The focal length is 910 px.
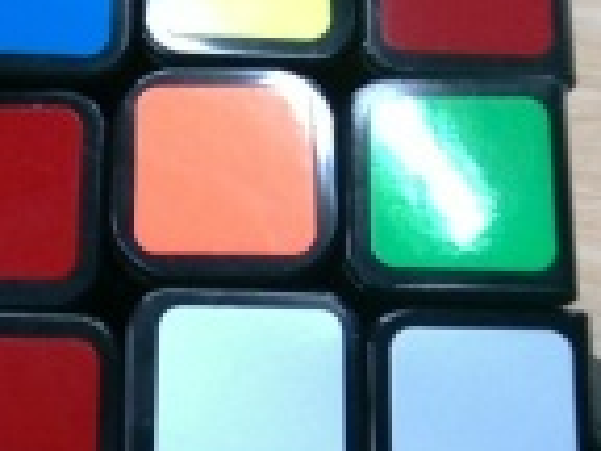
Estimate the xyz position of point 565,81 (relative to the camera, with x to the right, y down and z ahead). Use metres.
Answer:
(0.022, -0.012, 0.085)

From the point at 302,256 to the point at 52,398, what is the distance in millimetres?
24

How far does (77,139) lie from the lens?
0.076m

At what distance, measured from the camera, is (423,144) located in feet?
0.266

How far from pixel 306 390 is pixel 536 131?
0.030m

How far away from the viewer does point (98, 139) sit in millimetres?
76

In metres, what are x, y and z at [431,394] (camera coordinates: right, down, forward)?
(0.010, 0.014, 0.076)

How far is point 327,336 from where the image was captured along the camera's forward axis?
0.246 feet

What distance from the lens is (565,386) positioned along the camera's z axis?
7.9 centimetres

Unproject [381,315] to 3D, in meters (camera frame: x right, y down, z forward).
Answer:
(0.007, 0.008, 0.079)

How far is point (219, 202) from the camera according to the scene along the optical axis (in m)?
0.076

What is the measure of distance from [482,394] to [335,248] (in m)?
0.017

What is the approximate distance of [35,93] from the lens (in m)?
0.076

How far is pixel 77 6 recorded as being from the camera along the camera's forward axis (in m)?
0.078

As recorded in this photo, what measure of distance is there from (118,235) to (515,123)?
3.5cm

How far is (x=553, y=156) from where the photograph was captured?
8.3cm

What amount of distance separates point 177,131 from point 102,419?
0.081 feet
